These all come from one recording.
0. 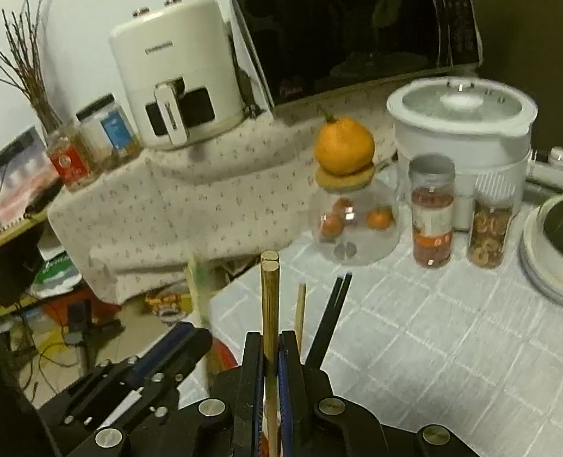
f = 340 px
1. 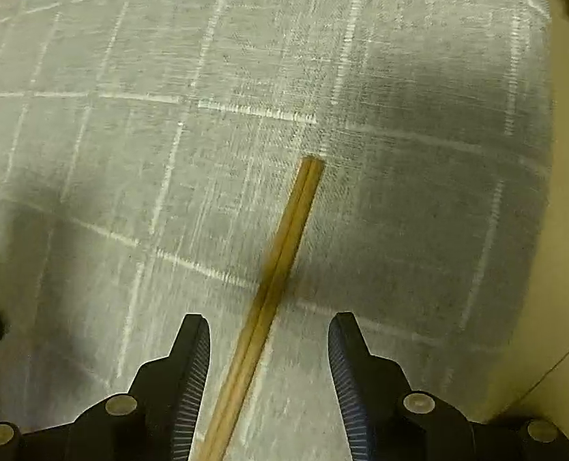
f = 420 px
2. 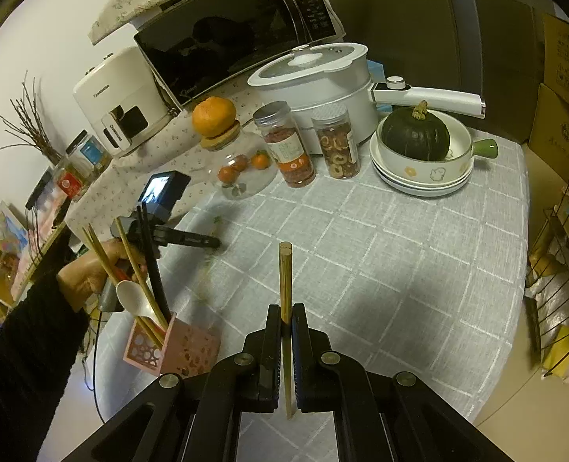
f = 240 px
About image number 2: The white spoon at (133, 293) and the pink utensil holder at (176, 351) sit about 3.1 inches from each other.
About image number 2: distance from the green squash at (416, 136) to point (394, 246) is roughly 5.9 inches
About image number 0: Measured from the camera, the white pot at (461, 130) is 13.9 inches away.
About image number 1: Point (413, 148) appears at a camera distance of 6.0 inches.
